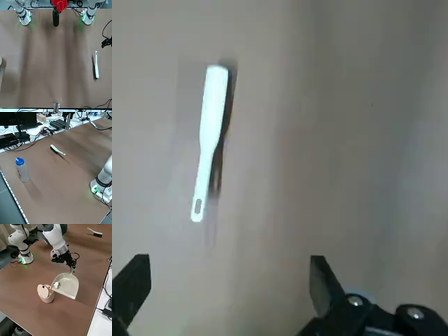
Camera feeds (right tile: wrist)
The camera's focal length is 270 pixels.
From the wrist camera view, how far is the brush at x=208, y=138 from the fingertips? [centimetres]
It's 34.8 centimeters.
